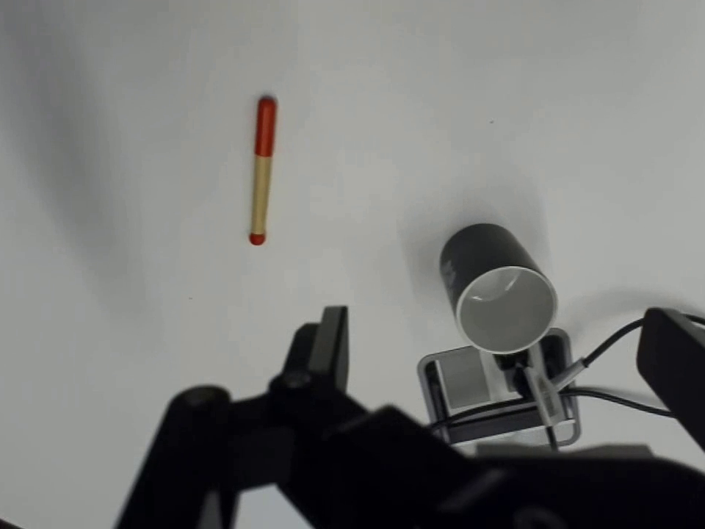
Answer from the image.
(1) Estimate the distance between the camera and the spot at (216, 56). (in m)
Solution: Depth: 0.450 m.
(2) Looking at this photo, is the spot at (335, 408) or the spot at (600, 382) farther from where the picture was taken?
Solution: The spot at (600, 382) is further away.
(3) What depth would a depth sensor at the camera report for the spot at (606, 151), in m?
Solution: It's about 0.468 m away.
